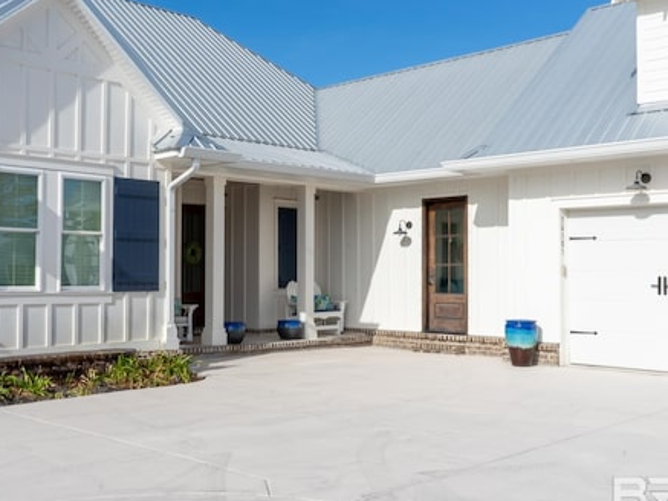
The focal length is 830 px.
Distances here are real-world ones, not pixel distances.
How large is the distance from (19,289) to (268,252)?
22.0 ft

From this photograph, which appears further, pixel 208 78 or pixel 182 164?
pixel 208 78

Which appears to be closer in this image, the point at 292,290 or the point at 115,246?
the point at 115,246

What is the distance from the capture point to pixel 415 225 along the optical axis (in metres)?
15.0

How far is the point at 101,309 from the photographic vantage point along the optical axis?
10619 mm

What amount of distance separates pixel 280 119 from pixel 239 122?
5.39 ft

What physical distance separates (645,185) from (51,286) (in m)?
7.86

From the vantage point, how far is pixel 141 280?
1103cm

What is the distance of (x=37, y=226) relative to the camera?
9897mm

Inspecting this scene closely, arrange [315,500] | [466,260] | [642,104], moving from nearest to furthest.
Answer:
[315,500]
[642,104]
[466,260]

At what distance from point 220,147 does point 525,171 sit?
4.56 metres

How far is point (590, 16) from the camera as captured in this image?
1531 cm

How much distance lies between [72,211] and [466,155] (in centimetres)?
604

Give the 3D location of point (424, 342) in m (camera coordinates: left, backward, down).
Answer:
(-1.55, -14.43, 1.60)

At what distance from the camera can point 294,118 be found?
17.1 meters

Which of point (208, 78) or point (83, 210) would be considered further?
point (208, 78)

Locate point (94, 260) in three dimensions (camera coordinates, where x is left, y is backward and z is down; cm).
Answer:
(311, -1054, 13)

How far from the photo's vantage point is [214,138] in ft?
45.4

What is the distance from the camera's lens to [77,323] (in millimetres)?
10320

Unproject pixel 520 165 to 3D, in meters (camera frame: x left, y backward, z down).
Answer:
(-2.70, -12.19, -1.23)

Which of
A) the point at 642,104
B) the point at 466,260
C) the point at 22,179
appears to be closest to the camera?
the point at 22,179

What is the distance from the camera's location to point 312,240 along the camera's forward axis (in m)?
14.7

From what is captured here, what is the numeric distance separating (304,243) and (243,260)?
193cm
